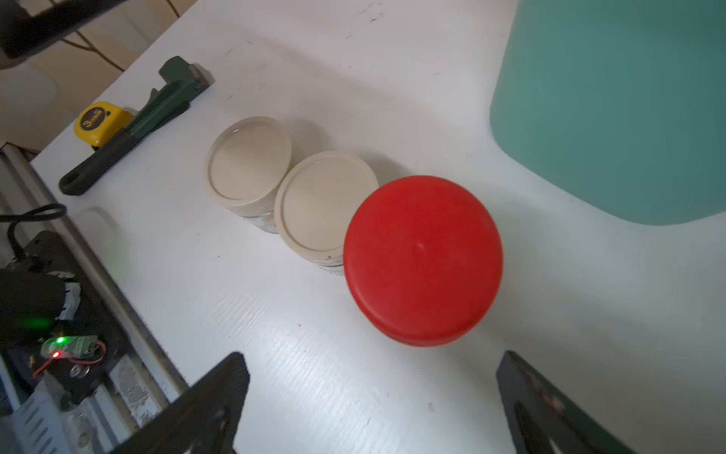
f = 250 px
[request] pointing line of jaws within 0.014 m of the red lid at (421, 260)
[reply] No.
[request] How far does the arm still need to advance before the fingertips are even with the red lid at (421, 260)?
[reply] 39 mm.
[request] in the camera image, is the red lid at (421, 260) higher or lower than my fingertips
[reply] Higher.
